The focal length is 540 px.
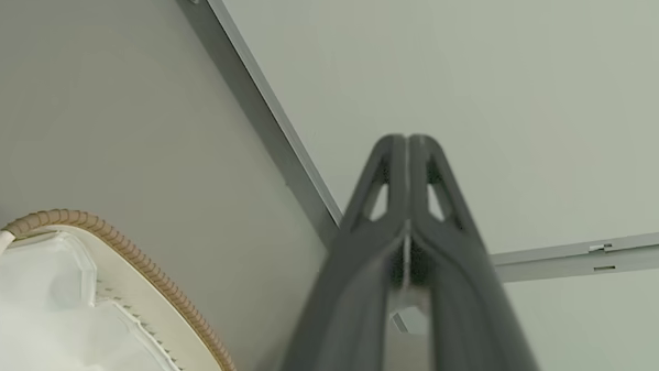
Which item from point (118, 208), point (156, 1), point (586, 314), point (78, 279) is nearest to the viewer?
point (78, 279)

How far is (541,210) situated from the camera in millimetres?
840

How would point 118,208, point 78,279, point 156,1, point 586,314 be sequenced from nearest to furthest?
1. point 78,279
2. point 118,208
3. point 156,1
4. point 586,314

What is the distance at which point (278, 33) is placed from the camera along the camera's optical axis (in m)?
0.775

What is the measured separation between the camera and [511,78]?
72.4cm

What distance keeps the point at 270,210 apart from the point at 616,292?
61.5 centimetres

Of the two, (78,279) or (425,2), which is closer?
(78,279)

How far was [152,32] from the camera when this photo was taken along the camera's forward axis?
77.6 centimetres

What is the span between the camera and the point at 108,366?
54.8 centimetres

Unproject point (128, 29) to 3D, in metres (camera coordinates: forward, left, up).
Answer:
(0.738, 0.266, 0.210)

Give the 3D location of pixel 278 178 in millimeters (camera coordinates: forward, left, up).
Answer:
(982, 87, 13)

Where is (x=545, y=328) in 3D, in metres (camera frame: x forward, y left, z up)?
(0.968, -0.403, -0.268)

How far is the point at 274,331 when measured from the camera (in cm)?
85.5

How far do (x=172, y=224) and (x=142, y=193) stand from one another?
59 millimetres

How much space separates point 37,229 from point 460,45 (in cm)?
54.1

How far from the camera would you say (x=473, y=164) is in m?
0.820

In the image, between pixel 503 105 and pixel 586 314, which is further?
pixel 586 314

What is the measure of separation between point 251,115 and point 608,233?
0.628 m

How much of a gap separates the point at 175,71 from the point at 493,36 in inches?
18.04

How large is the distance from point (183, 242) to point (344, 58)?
0.339m

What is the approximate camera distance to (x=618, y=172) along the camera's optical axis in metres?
0.763

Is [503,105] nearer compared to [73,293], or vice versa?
[73,293]

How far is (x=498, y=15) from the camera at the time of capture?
0.677m
